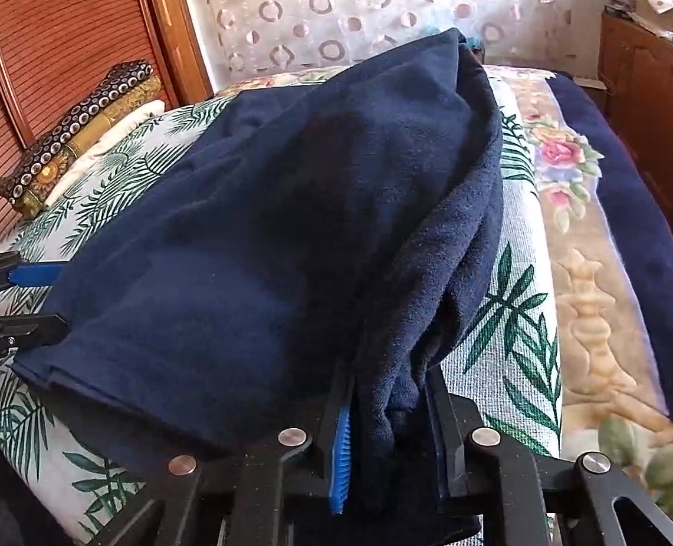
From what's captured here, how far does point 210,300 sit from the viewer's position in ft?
0.515

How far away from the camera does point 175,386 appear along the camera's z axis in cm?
13.6

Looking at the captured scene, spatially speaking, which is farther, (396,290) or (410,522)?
(396,290)

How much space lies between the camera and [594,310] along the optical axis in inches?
13.04

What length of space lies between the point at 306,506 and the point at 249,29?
2434 mm

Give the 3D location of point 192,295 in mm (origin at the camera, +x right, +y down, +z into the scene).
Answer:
(-67, 10, 161)

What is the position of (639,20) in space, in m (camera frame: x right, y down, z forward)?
(1.210, -1.096, 0.859)

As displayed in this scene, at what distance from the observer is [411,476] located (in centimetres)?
9.0

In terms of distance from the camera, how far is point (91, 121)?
46.3 centimetres

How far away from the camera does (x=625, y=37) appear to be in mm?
990

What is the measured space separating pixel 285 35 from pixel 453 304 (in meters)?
2.279

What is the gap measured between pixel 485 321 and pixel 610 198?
481 millimetres

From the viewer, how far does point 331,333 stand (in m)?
0.138

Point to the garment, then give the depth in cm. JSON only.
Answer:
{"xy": [295, 228], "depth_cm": 17.0}

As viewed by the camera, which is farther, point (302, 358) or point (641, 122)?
point (641, 122)

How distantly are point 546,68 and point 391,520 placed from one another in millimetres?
2093

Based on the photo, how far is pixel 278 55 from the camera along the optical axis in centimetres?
196.3

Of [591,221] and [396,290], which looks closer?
[396,290]
